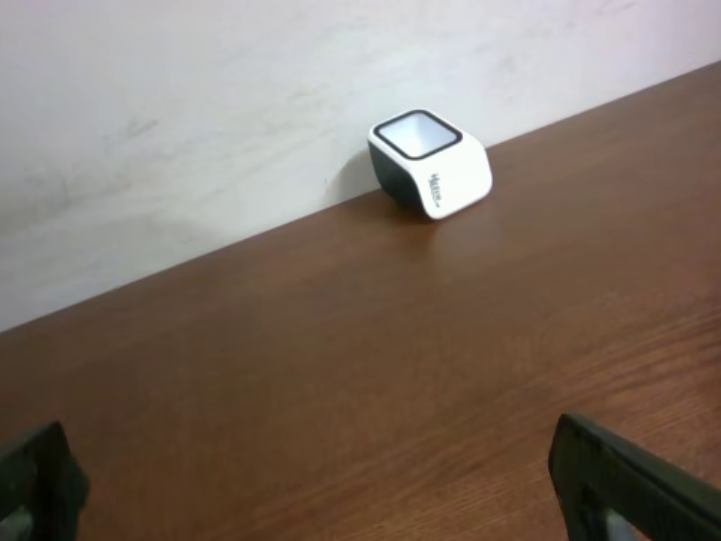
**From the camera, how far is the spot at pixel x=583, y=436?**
8.9 centimetres

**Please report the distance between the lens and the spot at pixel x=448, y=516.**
26.0 centimetres

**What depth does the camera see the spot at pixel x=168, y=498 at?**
30.8 centimetres

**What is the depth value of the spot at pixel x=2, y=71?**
47.0 centimetres

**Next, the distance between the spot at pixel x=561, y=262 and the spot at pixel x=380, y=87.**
31.2 centimetres

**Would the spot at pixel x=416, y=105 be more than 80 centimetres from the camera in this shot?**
No

